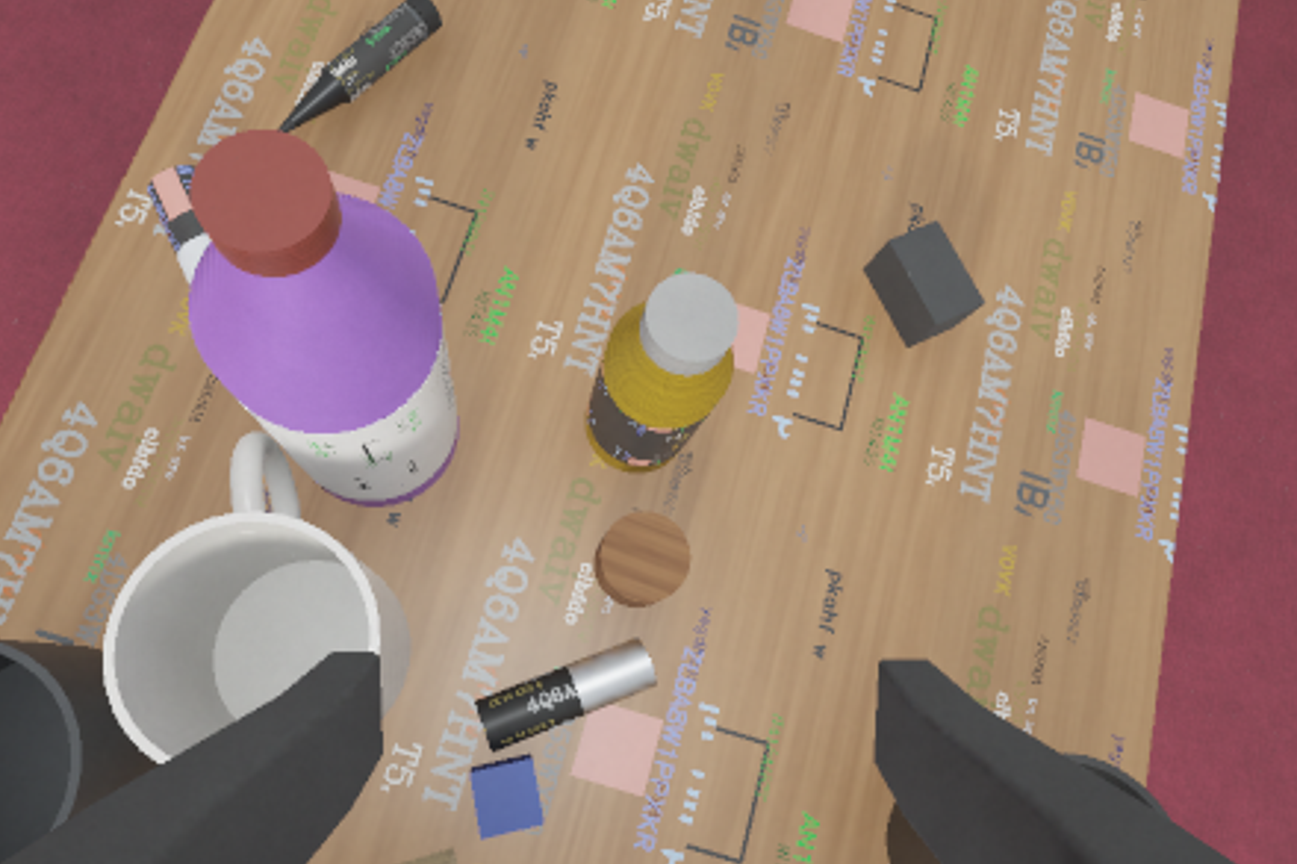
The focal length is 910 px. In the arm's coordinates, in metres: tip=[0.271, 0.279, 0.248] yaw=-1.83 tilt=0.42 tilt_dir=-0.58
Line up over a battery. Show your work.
Battery: at (564, 694)
Spot straight below the gripper: (553, 691)
Offset right in the picture ≈ 0.003 m
Offset up in the picture ≈ -0.001 m
Picture right, in the arm's axes = (cos(yaw), sin(yaw)) = (cos(-1.83), sin(-1.83)) = (-0.256, -0.967)
Picture up, in the arm's axes = (-sin(yaw), cos(yaw)) = (0.967, -0.256)
Move = offset right × picture right + offset up × picture up = 0.003 × (-0.256, -0.967) + (-0.001) × (0.967, -0.256) = (-0.002, -0.003) m
New position = tip + move = (0.271, 0.279) + (-0.002, -0.003) = (0.269, 0.276) m
Distance to move = √((-0.002)² + (-0.003)²) = 0.004 m
Lined up before moving (within 0.02 m)? 0.004 < 0.02, so yes
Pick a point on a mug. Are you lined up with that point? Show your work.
Mug: at (243, 614)
Spot straight below the gripper: (553, 691)
Offset right in the picture ≈ -0.123 m
Offset up in the picture ≈ 0.028 m
Picture right, in the arm's axes = (cos(yaw), sin(yaw)) = (cos(-1.83), sin(-1.83)) = (-0.256, -0.967)
Picture up, in the arm's axes = (-sin(yaw), cos(yaw)) = (0.967, -0.256)
Move = offset right × picture right + offset up × picture up = -0.123 × (-0.256, -0.967) + 0.028 × (0.967, -0.256) = (0.059, 0.112) m
New position = tip + move = (0.271, 0.279) + (0.059, 0.112) = (0.330, 0.391) m
Distance to move = √(0.059² + 0.112²) = 0.127 m
Lined up (within 0.02 m)? 0.127 ≥ 0.02, so no
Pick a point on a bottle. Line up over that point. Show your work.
Bottle: at (661, 373)
Spot straight below the gripper: (553, 691)
Offset right in the picture ≈ 0.028 m
Offset up in the picture ≈ 0.103 m
Picture right, in the arm's axes = (cos(yaw), sin(yaw)) = (cos(-1.83), sin(-1.83)) = (-0.256, -0.967)
Picture up, in the arm's axes = (-sin(yaw), cos(yaw)) = (0.967, -0.256)
Move = offset right × picture right + offset up × picture up = 0.028 × (-0.256, -0.967) + 0.103 × (0.967, -0.256) = (0.092, -0.053) m
New position = tip + move = (0.271, 0.279) + (0.092, -0.053) = (0.363, 0.226) m
Distance to move = √(0.092² + (-0.053)²) = 0.106 m
Lined up before moving (within 0.02 m)? 0.106 ≥ 0.02, so no
